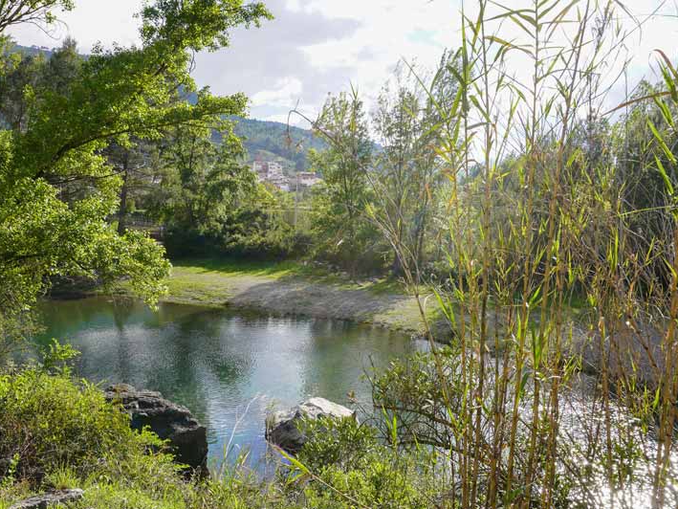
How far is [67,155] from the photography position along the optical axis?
23.8 ft

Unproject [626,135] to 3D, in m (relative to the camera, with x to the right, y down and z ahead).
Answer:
(1.03, -0.43, 1.90)

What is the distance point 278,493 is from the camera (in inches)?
124

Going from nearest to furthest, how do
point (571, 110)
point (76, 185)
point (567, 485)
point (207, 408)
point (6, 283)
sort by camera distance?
point (571, 110) < point (567, 485) < point (6, 283) < point (207, 408) < point (76, 185)

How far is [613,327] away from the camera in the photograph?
1.57 metres

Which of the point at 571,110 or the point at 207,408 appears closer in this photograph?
the point at 571,110

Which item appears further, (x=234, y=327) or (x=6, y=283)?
(x=234, y=327)

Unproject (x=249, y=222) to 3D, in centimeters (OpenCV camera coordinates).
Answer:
(-416, -147, 2257)

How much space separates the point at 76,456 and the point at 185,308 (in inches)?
450

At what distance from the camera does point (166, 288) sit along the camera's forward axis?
7.60 metres

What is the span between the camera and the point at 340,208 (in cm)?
1803

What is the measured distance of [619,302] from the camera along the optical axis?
1586 millimetres

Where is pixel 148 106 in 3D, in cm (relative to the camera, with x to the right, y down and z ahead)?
(-301, -233, 761)

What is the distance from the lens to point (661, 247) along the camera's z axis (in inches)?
76.6

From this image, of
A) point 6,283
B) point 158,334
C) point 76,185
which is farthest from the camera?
point 76,185

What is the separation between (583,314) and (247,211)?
21.5m

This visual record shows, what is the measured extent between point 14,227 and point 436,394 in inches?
219

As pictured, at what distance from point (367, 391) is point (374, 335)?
173 inches

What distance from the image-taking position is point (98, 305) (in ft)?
46.1

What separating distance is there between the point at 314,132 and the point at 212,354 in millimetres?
9175

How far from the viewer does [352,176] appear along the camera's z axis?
53.9ft

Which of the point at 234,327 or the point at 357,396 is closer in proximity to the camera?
the point at 357,396

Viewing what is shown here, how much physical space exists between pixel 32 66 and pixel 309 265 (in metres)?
12.5
